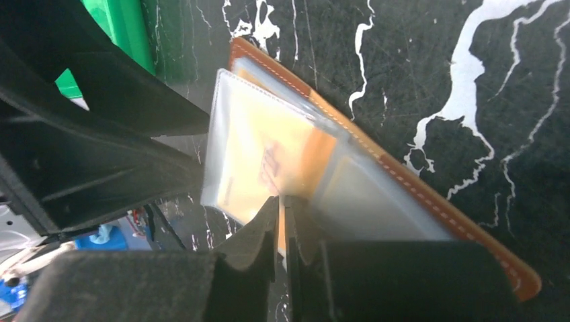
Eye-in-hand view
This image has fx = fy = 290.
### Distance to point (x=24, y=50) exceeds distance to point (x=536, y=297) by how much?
2.1 inches.

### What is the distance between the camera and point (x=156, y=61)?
10.5 inches.

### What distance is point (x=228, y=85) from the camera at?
5.8 inches.

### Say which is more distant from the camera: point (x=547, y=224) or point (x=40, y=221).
Point (x=40, y=221).

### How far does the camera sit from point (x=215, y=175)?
6.8 inches.

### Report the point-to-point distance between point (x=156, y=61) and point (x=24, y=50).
5.3 inches.

